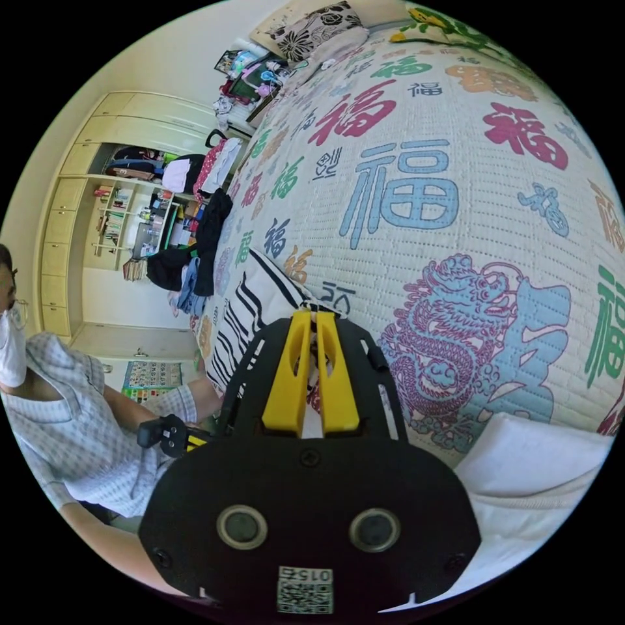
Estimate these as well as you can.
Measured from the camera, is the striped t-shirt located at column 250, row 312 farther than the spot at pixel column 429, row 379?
yes
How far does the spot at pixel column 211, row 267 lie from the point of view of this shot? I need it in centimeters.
approx. 65.7 cm
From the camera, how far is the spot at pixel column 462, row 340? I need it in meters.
approx. 0.123 m
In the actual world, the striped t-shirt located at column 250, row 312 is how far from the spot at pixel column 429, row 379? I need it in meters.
approx. 0.301 m
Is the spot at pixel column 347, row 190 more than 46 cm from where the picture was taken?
no
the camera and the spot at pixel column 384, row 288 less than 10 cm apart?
no
